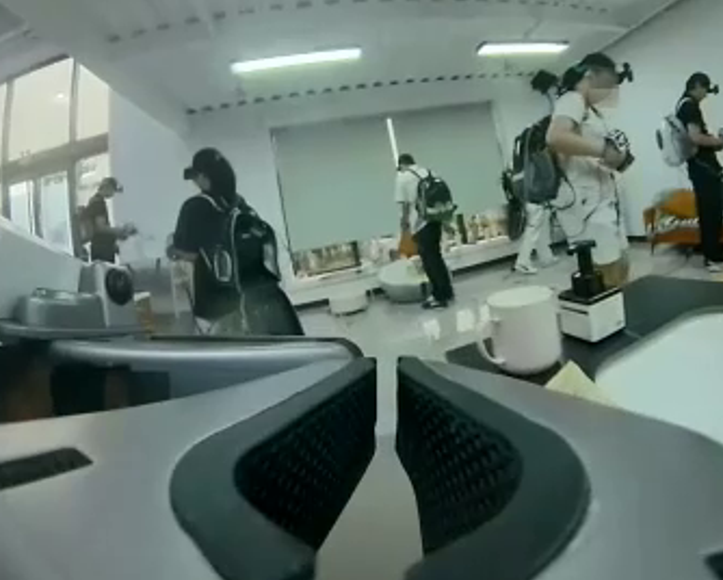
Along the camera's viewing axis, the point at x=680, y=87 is 215 cm out.
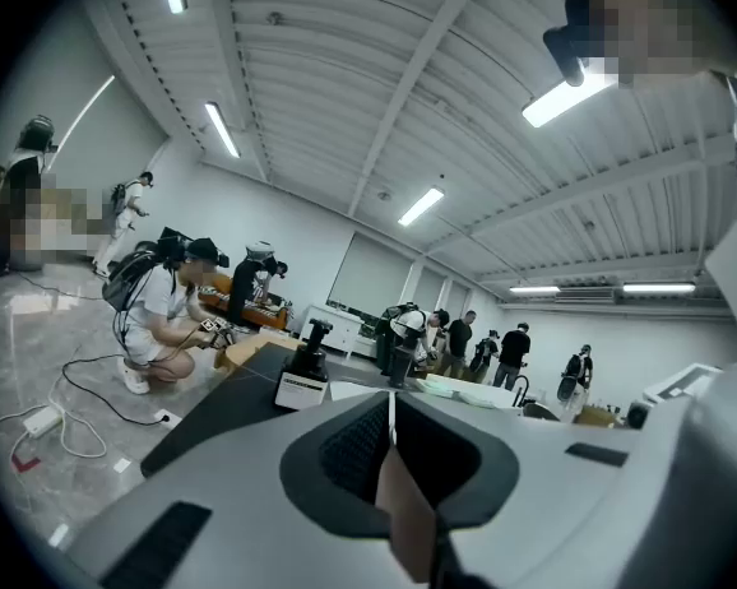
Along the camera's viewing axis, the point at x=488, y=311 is 455 cm out.
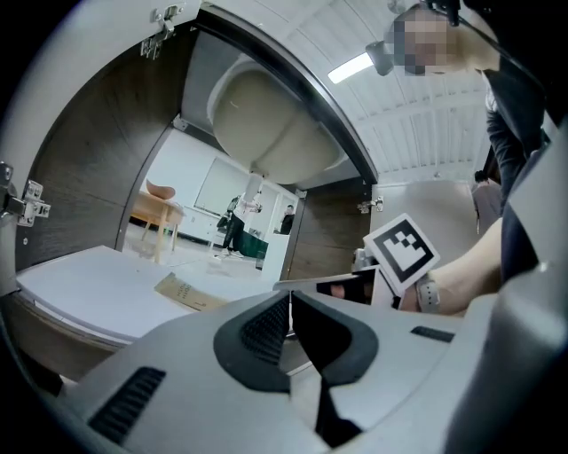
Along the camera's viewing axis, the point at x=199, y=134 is 44 cm out.
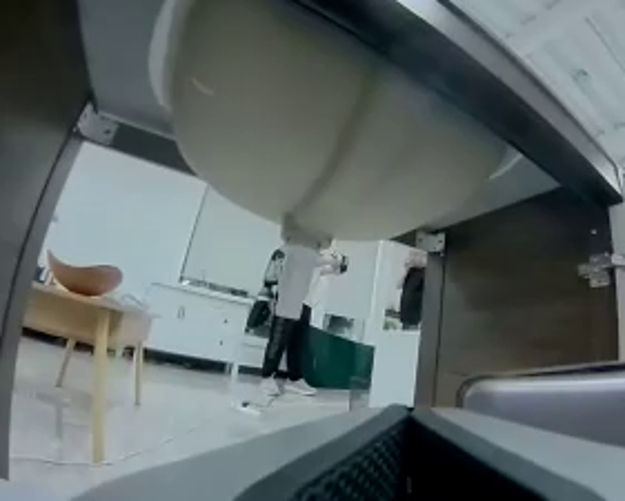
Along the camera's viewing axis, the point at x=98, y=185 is 360 cm out.
